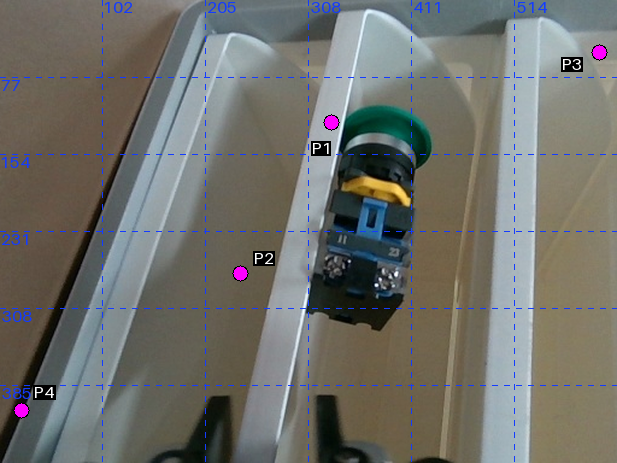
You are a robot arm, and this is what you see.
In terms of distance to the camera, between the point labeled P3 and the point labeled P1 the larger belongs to the point labeled P3.
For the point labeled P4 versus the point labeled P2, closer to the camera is the point labeled P4.
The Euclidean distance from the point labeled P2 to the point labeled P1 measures 0.097 m.
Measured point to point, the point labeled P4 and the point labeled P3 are 0.262 m apart.
